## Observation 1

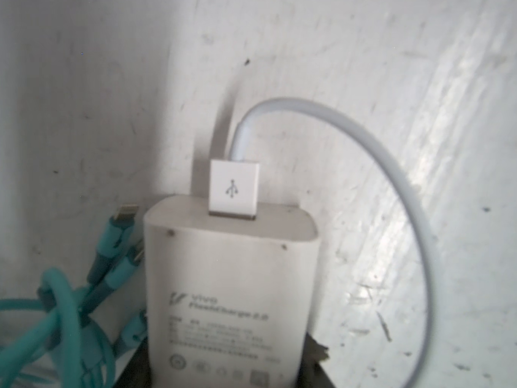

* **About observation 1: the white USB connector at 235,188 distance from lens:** 2.7 in.
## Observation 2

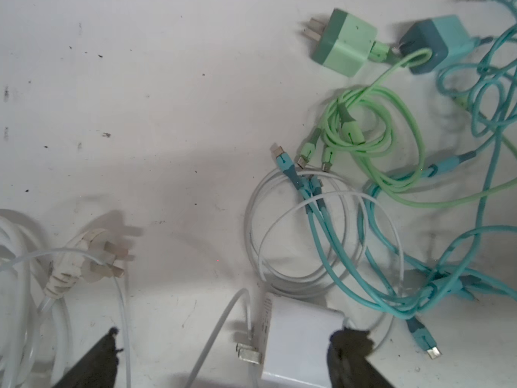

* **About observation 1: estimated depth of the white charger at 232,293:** 2.6 in.
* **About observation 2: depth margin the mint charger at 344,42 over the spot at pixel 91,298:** 2.9 in.
